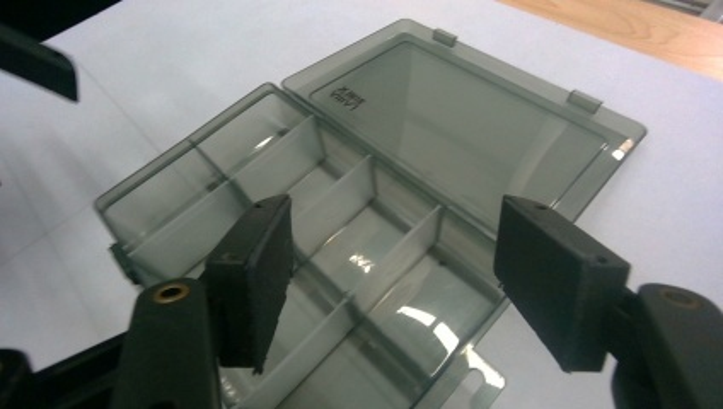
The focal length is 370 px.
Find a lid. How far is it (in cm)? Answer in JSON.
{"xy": [478, 128], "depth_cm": 25.8}
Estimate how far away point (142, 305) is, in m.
0.064
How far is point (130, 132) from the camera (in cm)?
29.7
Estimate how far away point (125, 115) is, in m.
0.309
